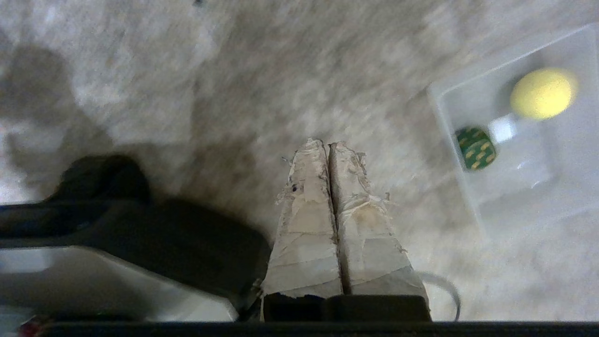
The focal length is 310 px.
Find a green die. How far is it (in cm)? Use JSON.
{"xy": [475, 149], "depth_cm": 42.6}
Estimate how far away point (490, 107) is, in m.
0.449
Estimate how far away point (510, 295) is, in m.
0.623
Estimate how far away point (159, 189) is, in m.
0.535
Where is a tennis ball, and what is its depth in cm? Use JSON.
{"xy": [542, 94], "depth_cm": 38.7}
